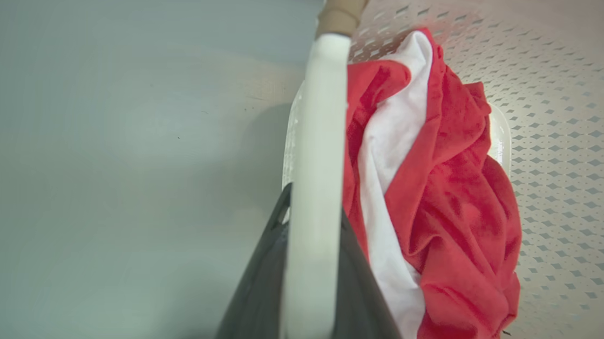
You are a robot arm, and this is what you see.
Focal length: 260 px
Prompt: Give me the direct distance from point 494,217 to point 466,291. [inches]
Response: Close to 2.1 inches.

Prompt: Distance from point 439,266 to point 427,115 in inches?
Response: Just about 3.4 inches.

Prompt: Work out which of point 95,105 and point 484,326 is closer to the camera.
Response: Point 484,326 is closest.

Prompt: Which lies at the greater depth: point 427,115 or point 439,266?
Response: It's point 427,115.

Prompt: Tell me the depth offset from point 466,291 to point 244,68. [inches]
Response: My estimate is 3.8 inches.

